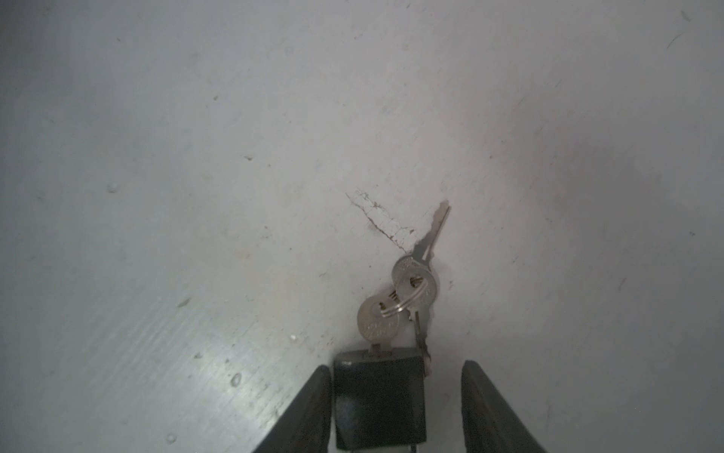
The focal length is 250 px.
(1) Does the padlock at (379, 398) sit beyond the 50 millimetres mark from the camera? (Y/N)
Solution: Y
(2) depth from camera for pixel (169, 286)
Measure in millimetres. Reply in plain English.
Solution: Depth: 97 millimetres.
(3) how far apart the padlock at (379, 398) and pixel (140, 374)
Measure in millimetres. Reply in plain English.
Solution: That's roughly 90 millimetres.
